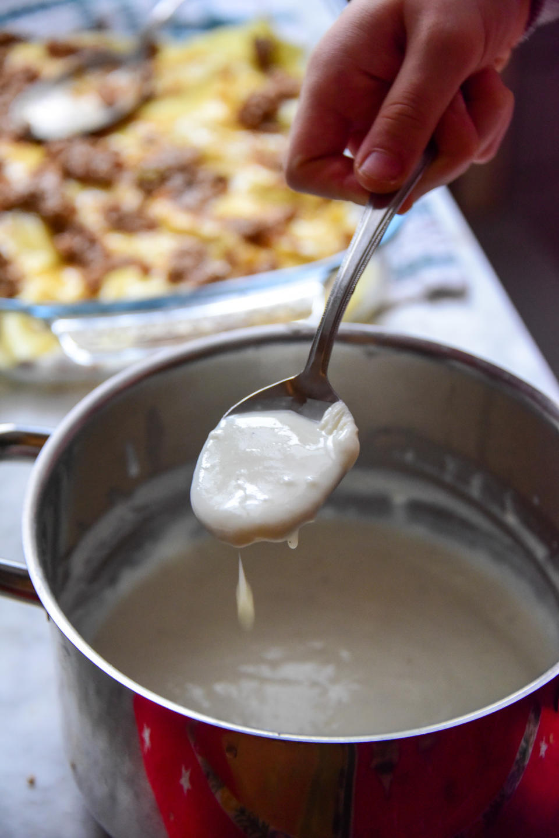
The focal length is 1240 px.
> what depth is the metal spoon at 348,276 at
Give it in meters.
0.381 meters
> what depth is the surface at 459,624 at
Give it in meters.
0.447 meters
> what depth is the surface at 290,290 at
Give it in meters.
0.546 meters
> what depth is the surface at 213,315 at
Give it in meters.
0.549 meters
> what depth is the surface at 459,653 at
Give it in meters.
0.431 meters
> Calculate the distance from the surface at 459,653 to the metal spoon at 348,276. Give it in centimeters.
14.1 centimeters
